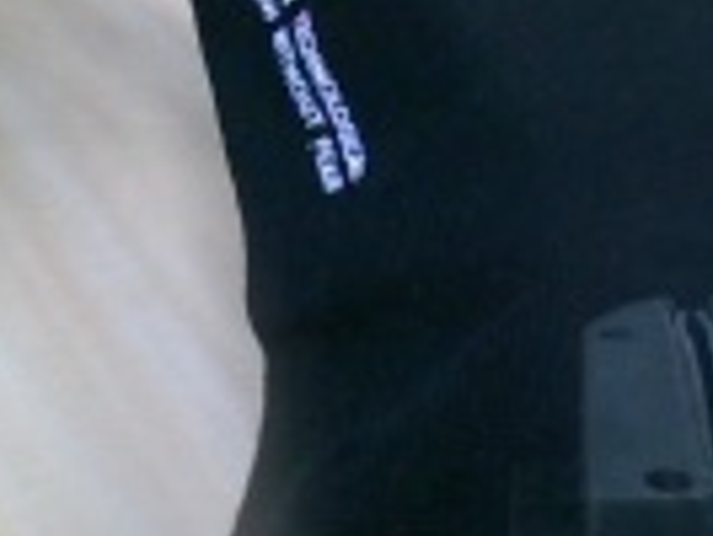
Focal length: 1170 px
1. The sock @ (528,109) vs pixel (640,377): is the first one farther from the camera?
Yes.
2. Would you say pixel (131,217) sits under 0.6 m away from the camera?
Yes.
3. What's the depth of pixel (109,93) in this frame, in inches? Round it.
11
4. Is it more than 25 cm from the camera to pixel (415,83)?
No.
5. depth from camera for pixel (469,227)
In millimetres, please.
141
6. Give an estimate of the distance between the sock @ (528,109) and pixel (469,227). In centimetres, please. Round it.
2
